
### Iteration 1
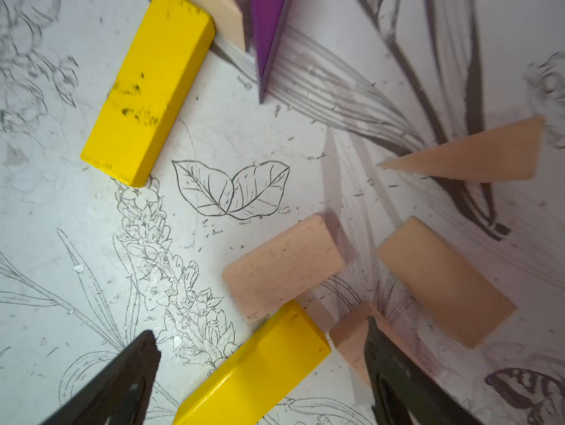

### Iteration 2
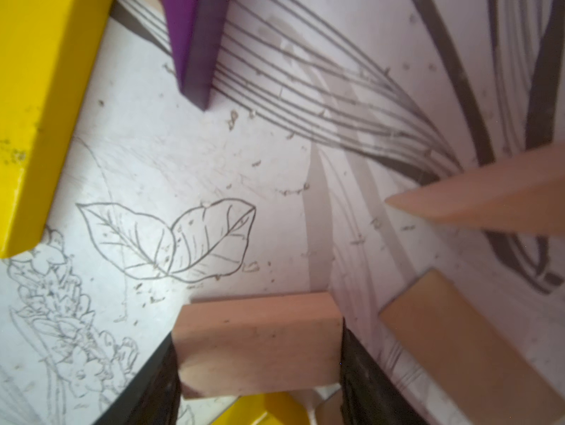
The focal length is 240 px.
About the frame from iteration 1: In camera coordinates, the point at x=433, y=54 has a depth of 14.1 centimetres.
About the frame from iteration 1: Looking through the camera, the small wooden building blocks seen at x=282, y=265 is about 12.5 centimetres away.
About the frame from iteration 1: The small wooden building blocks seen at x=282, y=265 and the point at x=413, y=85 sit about 11.9 centimetres from each other.
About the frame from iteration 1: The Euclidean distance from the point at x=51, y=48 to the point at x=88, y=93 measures 3.1 centimetres.
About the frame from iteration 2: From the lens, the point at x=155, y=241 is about 8.8 centimetres away.
